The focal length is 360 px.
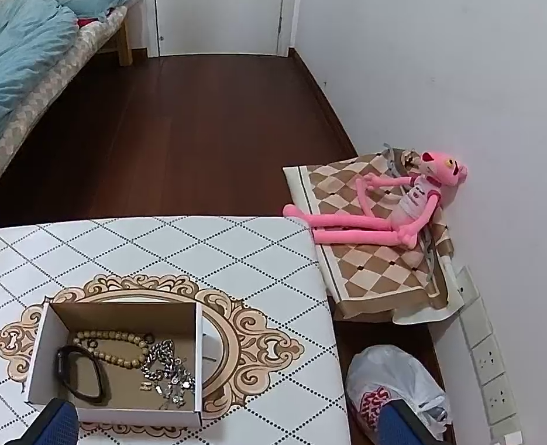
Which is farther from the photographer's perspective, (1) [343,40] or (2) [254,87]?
(2) [254,87]

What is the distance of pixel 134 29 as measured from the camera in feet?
6.692

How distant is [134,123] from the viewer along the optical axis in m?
1.579

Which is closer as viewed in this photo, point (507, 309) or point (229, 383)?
point (229, 383)

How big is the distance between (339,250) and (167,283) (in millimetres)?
493

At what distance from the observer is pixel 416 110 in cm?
95.9

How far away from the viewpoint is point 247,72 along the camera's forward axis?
2.118 m

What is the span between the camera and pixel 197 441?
12.80 inches

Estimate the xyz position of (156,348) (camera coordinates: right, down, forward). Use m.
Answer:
(-0.137, 0.146, 0.390)

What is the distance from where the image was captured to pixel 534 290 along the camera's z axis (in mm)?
539

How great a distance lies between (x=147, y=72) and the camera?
2.032 metres

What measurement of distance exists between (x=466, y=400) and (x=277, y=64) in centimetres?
220.8

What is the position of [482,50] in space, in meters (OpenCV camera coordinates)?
(0.472, -0.408, 0.645)

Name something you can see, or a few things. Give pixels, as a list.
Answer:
- black band-style bracelet (81,373)

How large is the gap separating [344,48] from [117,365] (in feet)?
5.035

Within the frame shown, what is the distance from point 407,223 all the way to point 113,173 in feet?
3.501

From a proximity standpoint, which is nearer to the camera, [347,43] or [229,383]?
[229,383]

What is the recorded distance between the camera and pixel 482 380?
64.0 centimetres
